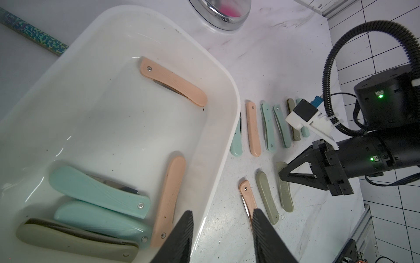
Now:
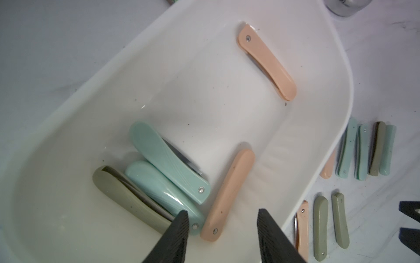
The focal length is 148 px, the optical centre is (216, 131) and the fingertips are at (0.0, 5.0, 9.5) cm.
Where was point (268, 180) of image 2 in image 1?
[200, 175]
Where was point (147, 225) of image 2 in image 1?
[91, 256]
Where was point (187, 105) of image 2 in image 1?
[107, 137]
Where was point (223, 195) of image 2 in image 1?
[162, 202]
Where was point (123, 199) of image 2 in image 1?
[57, 242]
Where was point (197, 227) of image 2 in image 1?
[146, 239]
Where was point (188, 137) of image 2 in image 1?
[116, 164]
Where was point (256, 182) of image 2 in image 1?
[193, 181]
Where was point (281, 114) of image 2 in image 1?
[201, 118]
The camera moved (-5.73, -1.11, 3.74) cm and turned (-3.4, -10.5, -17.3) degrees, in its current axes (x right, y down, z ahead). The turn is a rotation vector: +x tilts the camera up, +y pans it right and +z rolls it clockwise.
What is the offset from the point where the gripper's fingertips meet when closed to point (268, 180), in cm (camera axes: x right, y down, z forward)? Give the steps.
Same point in image 1: (200, 175)
Lens distortion: small
Corrected for the turn = (200, 175) rotated by (3.4, 10.5, 17.3) degrees = (216, 163)
Disparity in x = 216 − 268 = -52 px
Pixels from centre = 216 − 216 = 0 px
Depth = (focal length × move right − pixels from centre × move ahead) / disparity = (148 × (-5.73) − 0 × 3.74) / (-52) = (-848.04 − 0) / (-52) = -848.04 / (-52) = 16.3 cm
Right of the camera ≈ 5.7 cm
Down from the camera ≈ 5.0 cm
Offset = (right, down, depth) − fingertips = (5.7, 5.0, 16.3) − (0.0, 5.0, 9.5) = (5.7, 0.0, 6.8) cm
Would the fingertips close on that exact spot? no
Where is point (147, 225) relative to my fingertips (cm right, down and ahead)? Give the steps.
Same point in image 1: (91, 256)
Lens distortion: small
Corrected for the turn = (91, 256) rotated by (3.4, 10.5, 17.3) degrees = (111, 195)
Disparity in x = 111 − 147 = -36 px
Pixels from centre = 111 − 216 = -105 px
Depth = (focal length × move right − pixels from centre × move ahead) / disparity = (148 × (-5.73) − (-105) × 3.74) / (-36) = (-848.04 − (-392.7)) / (-36) = -455.34 / (-36) = 12.6 cm
Right of the camera ≈ -5.9 cm
Down from the camera ≈ 7.5 cm
Offset = (right, down, depth) − fingertips = (-5.9, 7.5, 12.6) − (0.0, 5.0, 9.5) = (-5.9, 2.5, 3.1) cm
Would the fingertips close on that exact spot? no
